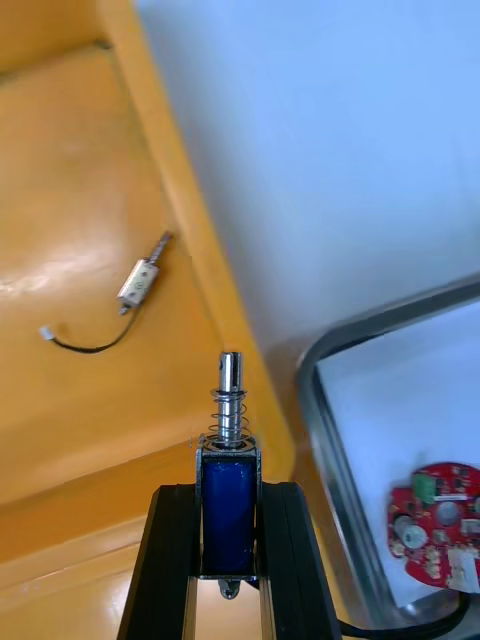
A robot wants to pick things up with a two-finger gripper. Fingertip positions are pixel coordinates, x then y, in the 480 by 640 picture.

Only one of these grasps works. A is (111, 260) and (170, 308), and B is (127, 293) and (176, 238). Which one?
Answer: A

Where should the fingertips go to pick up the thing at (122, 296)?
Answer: [[123, 261], [170, 287]]

